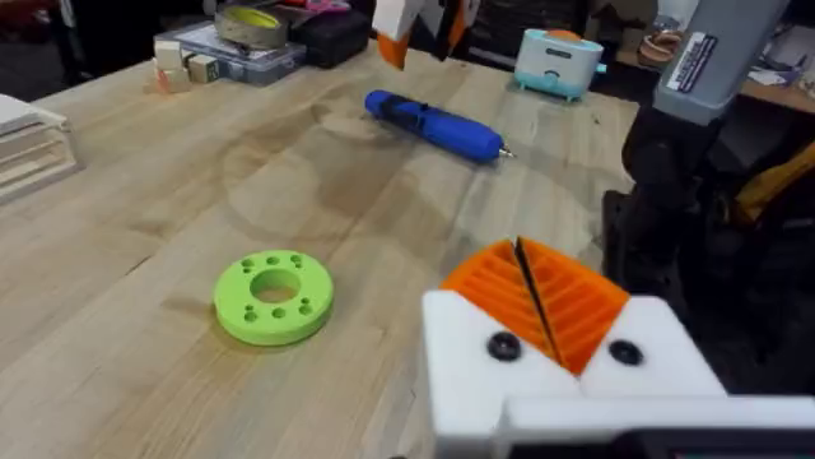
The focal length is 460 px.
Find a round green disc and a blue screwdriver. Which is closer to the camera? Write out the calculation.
Round green disc: pixel (275, 286), depth ≈ 37.6 cm
Blue screwdriver: pixel (460, 134), depth ≈ 58.1 cm
Comparison: 37.6 < 58.1
Answer: round green disc
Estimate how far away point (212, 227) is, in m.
0.43
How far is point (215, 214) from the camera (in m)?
0.45
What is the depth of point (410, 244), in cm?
45.0
